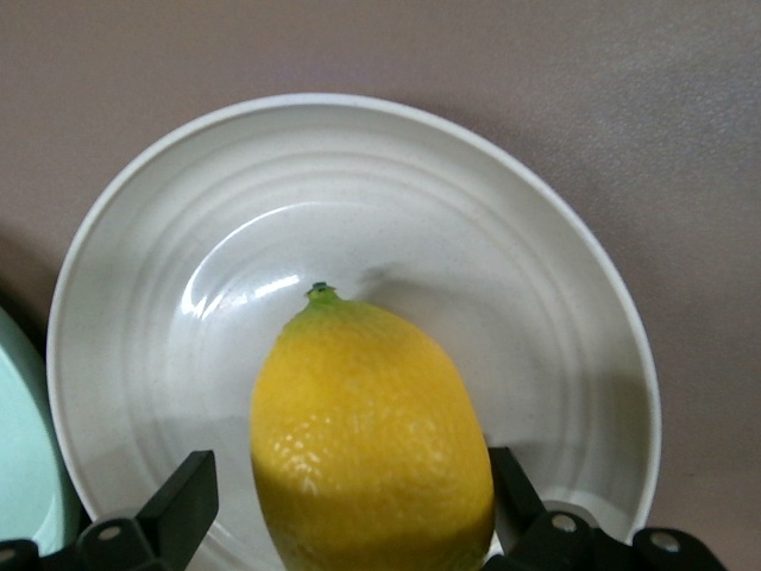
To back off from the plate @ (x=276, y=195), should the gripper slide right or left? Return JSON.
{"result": "right"}

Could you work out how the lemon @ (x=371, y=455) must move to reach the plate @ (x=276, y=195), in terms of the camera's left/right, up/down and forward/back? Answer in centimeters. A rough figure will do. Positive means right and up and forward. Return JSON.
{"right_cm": -3, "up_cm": 7, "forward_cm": 5}

